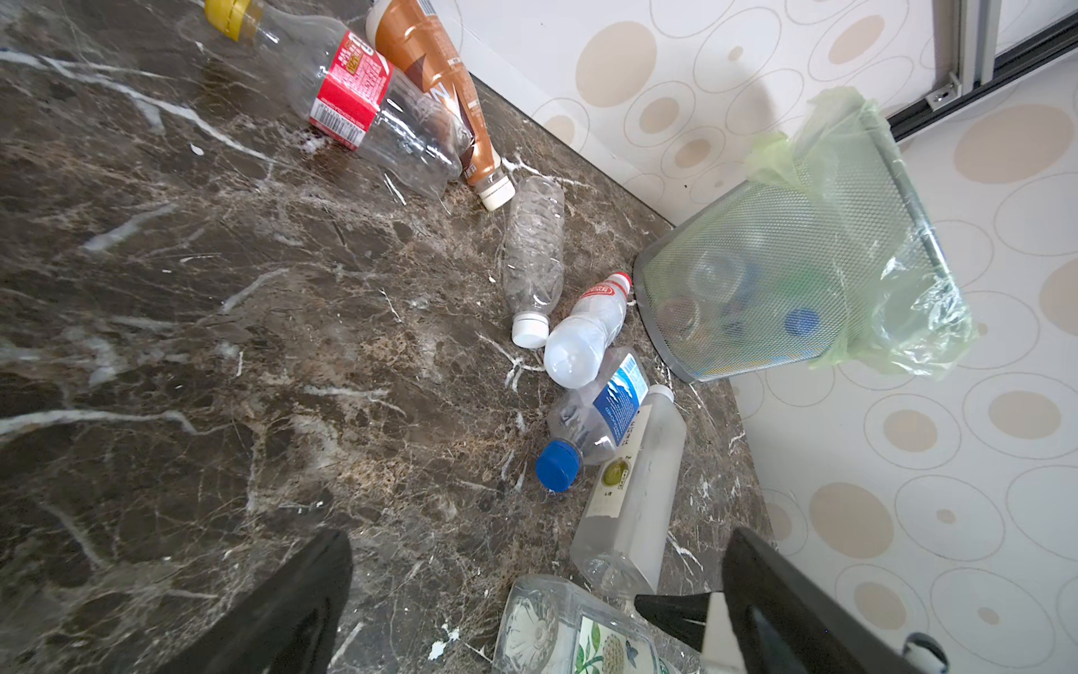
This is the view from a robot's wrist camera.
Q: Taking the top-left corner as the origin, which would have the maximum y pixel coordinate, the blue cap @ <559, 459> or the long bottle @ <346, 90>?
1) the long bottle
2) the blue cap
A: 2
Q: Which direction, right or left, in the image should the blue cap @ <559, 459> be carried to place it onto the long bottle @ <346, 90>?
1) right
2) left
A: 2
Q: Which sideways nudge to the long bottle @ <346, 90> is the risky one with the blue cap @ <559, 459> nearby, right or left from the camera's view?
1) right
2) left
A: 1
